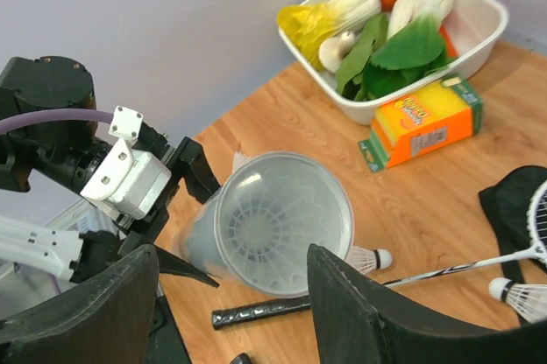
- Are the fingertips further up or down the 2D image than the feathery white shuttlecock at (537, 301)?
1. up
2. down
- 1
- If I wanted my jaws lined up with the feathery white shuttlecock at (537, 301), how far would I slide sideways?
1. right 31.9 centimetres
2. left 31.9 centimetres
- 1
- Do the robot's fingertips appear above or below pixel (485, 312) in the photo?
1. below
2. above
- 2
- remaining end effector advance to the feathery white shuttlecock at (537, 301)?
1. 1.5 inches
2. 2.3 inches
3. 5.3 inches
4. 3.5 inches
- 4
